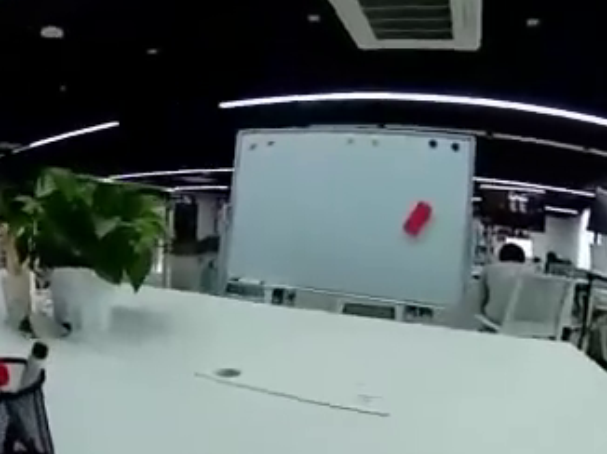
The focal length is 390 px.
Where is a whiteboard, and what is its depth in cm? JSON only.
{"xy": [324, 196], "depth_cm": 144.2}
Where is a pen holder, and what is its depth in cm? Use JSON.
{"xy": [4, 423], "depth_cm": 22.1}
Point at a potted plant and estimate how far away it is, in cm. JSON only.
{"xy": [84, 231], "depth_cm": 69.7}
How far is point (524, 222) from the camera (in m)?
3.092
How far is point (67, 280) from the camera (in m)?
0.730
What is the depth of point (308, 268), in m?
1.480
